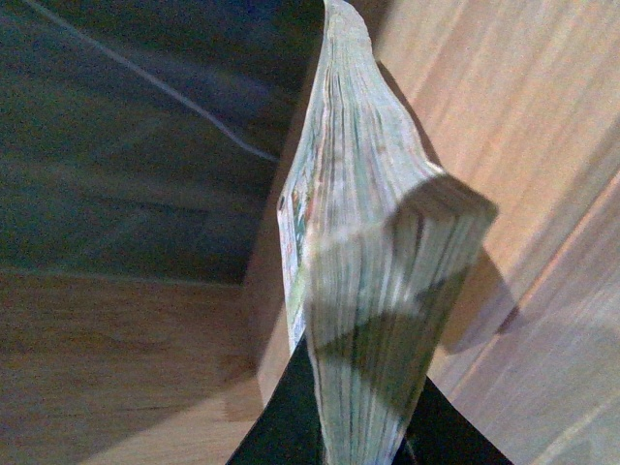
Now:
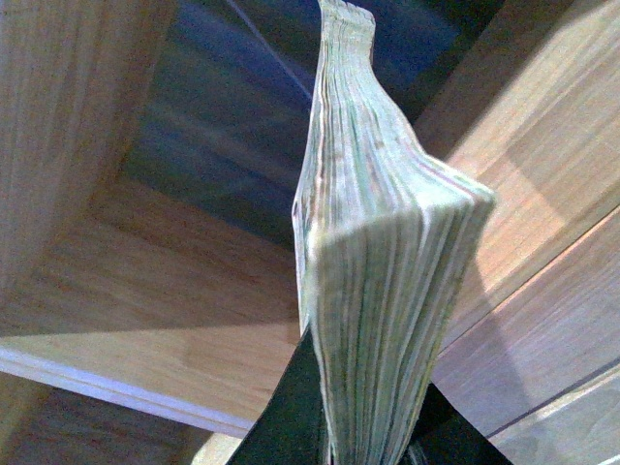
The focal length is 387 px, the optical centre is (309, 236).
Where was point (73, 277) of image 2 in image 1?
out of view
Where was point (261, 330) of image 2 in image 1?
[186, 421]
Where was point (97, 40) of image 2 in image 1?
out of view
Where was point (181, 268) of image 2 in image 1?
[46, 374]
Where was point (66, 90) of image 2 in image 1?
out of view
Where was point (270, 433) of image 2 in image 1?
on the gripper
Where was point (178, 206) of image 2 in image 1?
[35, 282]
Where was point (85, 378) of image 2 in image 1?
out of view
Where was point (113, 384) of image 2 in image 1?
out of view
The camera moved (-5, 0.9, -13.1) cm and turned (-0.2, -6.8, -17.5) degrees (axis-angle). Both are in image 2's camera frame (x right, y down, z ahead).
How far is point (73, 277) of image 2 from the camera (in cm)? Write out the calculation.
In image 1: out of view, so can't triangulate
Estimated depth ≈ 39.9 cm
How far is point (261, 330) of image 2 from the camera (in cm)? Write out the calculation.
In image 1: (186, 421)
Lens distortion: small
Without the rotation = (186, 421) rotated by (0.2, 6.8, 17.5) degrees = (187, 376)
Parallax in x = 187 − 261 = -74 px
Pixels from centre = 187 − 309 = -122 px
Depth = (focal length × move right − pixels from centre × move ahead) / parallax = (387 × (-5) − (-122) × (-13.1)) / (-74) = (-1935 − 1598.2) / (-74) = -3533.2 / (-74) = 47.7 cm
